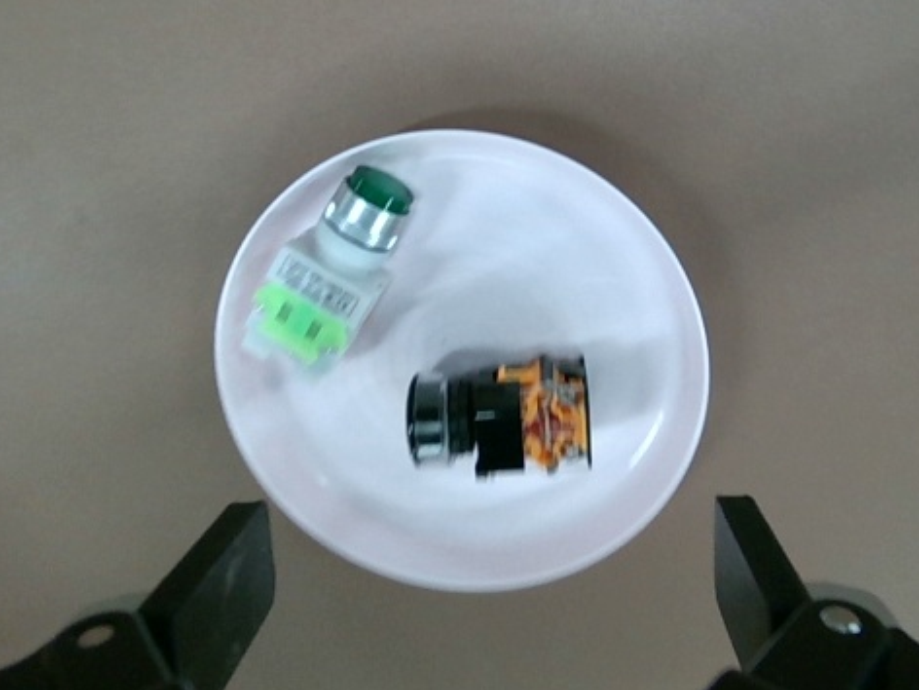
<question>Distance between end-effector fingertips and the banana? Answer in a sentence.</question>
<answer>I don't see the banana anywhere in the frame.</answer>
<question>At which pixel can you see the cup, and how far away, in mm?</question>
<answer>I don't see the cup anywhere in the frame.</answer>
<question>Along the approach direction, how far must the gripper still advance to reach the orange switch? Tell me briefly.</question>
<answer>106 millimetres from the fingertips.</answer>
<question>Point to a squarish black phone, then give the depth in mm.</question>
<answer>I'd need a view that shows the squarish black phone, and this one doesn't.</answer>
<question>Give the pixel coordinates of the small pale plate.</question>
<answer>(557, 236)</answer>
